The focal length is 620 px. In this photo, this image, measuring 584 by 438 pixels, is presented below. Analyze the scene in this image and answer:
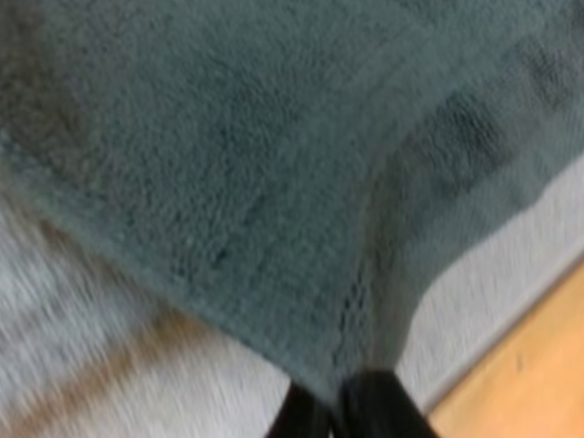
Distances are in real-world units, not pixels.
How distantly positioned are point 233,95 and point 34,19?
0.123 feet

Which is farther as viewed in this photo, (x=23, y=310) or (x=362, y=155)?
(x=23, y=310)

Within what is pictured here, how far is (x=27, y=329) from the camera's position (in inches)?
6.79

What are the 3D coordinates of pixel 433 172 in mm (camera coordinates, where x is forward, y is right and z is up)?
(154, 35, 12)

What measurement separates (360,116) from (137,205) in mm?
51

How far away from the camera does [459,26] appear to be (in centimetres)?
15.2

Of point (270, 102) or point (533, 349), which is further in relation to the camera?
point (533, 349)

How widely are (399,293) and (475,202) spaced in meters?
0.032

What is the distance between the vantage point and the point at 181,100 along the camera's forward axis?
12.4 cm

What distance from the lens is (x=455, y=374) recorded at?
0.171m

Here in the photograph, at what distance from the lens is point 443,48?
0.150 m

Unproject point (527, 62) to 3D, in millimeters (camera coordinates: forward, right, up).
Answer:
(163, 62, 41)

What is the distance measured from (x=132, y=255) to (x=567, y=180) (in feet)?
0.418

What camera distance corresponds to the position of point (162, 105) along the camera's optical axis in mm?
123

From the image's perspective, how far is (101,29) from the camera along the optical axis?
4.63 inches

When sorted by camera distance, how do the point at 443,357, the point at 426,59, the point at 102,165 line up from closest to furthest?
the point at 102,165, the point at 426,59, the point at 443,357

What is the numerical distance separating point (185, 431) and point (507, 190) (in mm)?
123

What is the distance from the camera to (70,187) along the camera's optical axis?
0.378 ft

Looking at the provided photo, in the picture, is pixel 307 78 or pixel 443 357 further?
pixel 443 357

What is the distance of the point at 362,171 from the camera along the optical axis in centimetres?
13.7

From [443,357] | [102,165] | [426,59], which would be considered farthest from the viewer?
[443,357]

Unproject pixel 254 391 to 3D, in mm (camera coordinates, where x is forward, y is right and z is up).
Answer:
(210, -13, -59)

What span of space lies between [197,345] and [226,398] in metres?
0.022
